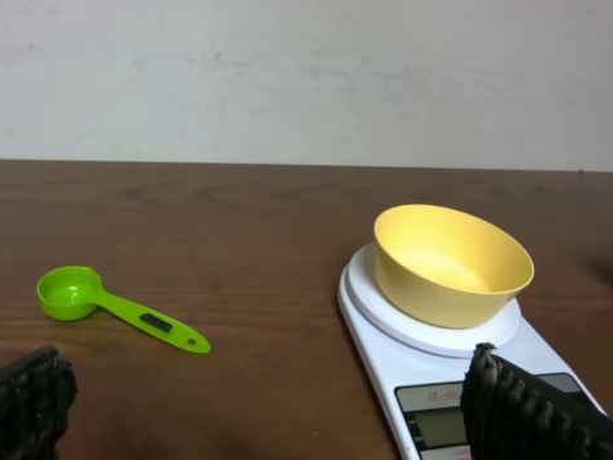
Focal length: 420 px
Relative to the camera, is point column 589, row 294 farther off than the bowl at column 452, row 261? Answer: yes
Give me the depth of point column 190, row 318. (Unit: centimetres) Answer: 33.0 centimetres
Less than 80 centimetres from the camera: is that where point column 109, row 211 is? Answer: yes
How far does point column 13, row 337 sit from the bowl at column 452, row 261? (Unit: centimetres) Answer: 35.7 centimetres
